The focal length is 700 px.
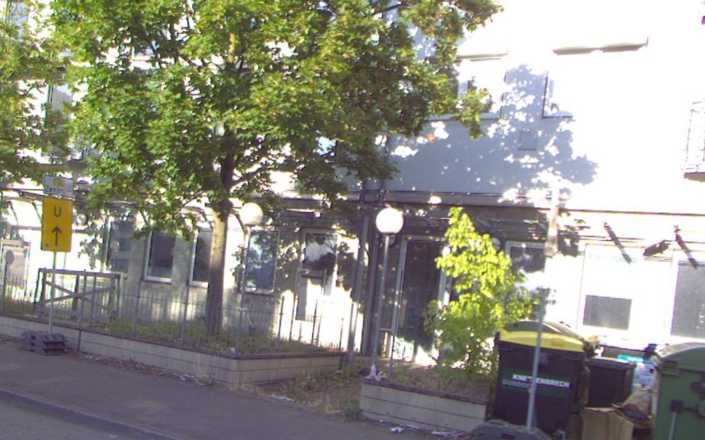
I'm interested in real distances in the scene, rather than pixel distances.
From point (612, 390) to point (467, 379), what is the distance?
6.80ft

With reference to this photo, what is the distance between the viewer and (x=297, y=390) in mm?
10244

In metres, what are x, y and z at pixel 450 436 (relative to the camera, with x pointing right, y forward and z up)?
(1.20, 8.48, -2.57)

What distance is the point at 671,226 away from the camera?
13532 millimetres

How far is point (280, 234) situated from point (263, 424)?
9152mm

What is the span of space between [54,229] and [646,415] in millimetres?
9486

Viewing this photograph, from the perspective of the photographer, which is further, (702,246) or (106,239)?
(106,239)

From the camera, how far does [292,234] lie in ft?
55.2

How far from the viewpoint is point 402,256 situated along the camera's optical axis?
15784mm

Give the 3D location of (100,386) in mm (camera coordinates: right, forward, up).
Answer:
(-3494, 9198, -2211)

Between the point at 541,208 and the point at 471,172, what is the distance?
66.1 inches

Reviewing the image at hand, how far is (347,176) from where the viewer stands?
14419mm

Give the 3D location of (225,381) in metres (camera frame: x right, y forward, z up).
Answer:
(-1.92, 10.23, -2.34)

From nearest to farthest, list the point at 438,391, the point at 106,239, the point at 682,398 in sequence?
the point at 682,398, the point at 438,391, the point at 106,239

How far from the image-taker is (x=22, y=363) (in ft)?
34.1

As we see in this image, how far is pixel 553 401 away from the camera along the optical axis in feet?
27.8

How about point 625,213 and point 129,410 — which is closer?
point 129,410

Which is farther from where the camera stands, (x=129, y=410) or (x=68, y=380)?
(x=68, y=380)

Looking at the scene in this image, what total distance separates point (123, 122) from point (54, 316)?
6.15 metres

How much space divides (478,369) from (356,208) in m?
6.15

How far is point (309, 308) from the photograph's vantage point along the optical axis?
1382 cm

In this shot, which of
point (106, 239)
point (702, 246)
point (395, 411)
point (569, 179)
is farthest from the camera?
point (106, 239)

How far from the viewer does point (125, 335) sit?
11614mm
